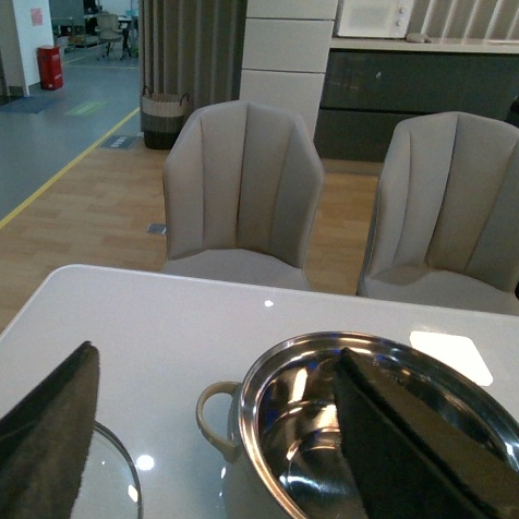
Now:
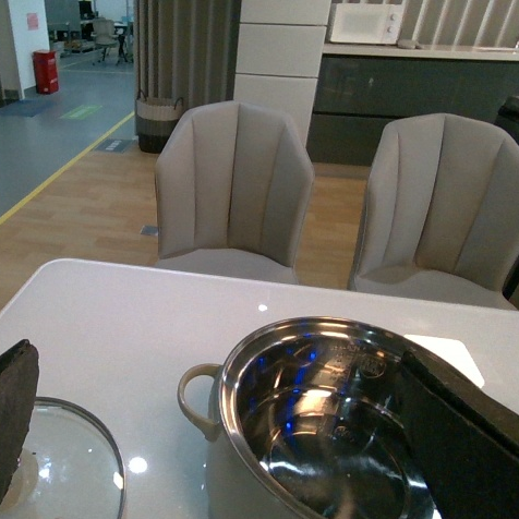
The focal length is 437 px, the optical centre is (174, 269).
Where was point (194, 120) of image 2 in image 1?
[202, 120]
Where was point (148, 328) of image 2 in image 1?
[161, 337]
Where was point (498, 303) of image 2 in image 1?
[512, 305]
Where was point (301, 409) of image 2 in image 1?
[320, 424]
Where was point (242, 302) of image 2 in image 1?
[255, 309]
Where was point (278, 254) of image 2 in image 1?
[287, 255]
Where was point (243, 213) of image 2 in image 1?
[252, 213]
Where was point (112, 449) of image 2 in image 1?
[126, 462]
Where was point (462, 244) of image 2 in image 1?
[474, 244]
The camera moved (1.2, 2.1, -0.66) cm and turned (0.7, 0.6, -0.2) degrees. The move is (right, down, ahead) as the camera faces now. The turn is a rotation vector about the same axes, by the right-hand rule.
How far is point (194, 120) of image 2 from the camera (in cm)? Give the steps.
In image 1: (202, 120)
Lens distortion: small
Corrected for the turn = (202, 120) rotated by (-0.7, -0.6, 0.2) degrees = (198, 126)
Disparity in y = 126 - 120 = 6 px, too small to triangulate
Estimated depth: about 135.4 cm
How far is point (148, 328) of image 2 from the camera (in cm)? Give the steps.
In image 1: (161, 337)
Lens distortion: small
Corrected for the turn = (161, 337) rotated by (-0.7, -0.6, 0.2) degrees = (156, 342)
Disparity in y = 342 - 328 = 14 px
Pixels from centre = 342 - 269 = 73 px
Depth = (focal length * move down - pixels from centre * move ahead) / disparity = (437 * 2.1 - 73 * (-0.66)) / 14 = (917.7 - (-48.18)) / 14 = 965.88 / 14 = 69.0 cm
